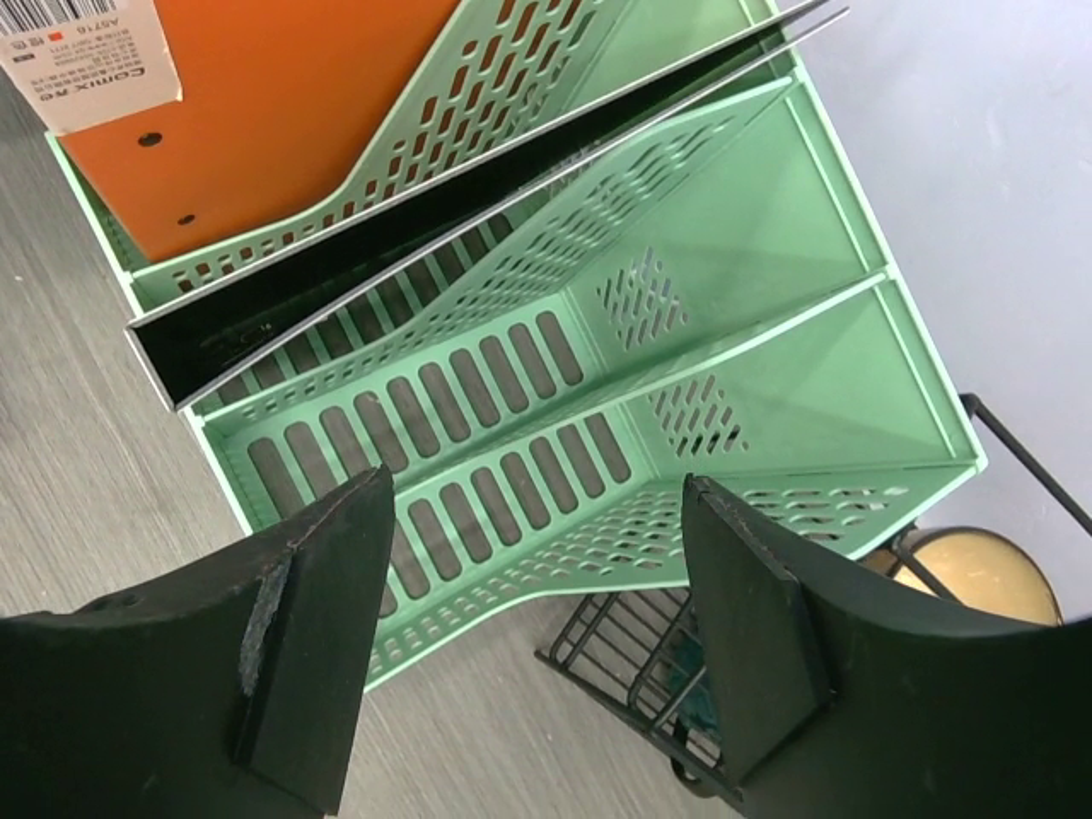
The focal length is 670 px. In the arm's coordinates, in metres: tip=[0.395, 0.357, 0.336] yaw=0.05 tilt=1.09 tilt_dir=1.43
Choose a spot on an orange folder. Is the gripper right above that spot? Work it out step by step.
Orange folder: pixel (290, 84)
Where the gripper would land: (382, 515)
Offset right in the image ≈ -0.065 m
Offset up in the image ≈ 0.149 m
Image right, in the arm's axes = (cos(yaw), sin(yaw)) = (cos(0.05), sin(0.05)) = (0.999, 0.050)
Image up, in the arm's axes = (-sin(yaw), cos(yaw)) = (-0.050, 0.999)
Move = offset right × image right + offset up × image up = -0.065 × (0.999, 0.050) + 0.149 × (-0.050, 0.999) = (-0.072, 0.146) m
New position = tip + move = (0.395, 0.357) + (-0.072, 0.146) = (0.323, 0.503) m
Length of the move = √((-0.072)² + 0.146²) = 0.163 m
Lined up (within 0.02 m)? 0.163 ≥ 0.02, so no
